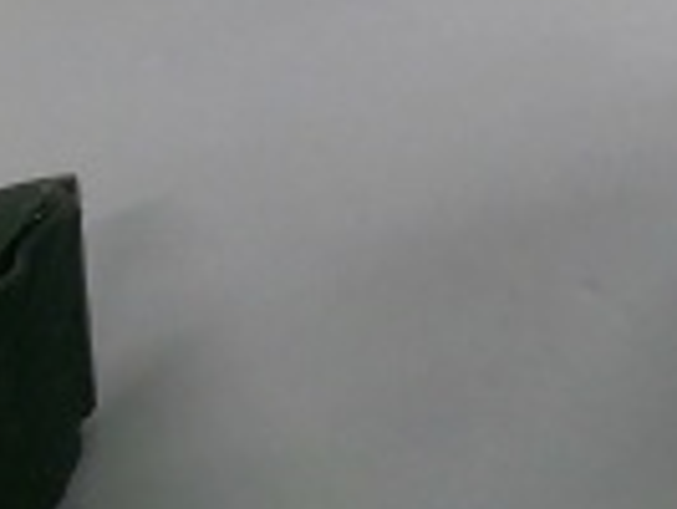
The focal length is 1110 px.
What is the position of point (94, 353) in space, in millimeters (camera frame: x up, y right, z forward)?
(-10, -24, 113)

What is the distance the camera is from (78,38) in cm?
13.0

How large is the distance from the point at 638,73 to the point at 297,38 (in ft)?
0.129

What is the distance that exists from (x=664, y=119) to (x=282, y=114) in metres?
0.042

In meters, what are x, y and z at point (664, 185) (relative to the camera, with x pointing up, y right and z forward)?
(0.007, 0.035, 0.116)

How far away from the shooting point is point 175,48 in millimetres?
129

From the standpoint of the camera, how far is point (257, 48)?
5.04 inches

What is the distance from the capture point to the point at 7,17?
5.21 inches

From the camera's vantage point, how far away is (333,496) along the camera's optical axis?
4.11 inches

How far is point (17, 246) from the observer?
0.268 feet

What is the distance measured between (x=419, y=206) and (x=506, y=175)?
0.033 feet

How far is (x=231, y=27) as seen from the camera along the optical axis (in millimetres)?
129

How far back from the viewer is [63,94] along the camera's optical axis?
0.416ft

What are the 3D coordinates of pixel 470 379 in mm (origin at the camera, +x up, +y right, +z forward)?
(-12, 13, 108)

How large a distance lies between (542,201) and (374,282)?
0.066ft

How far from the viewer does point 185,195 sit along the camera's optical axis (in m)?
0.120
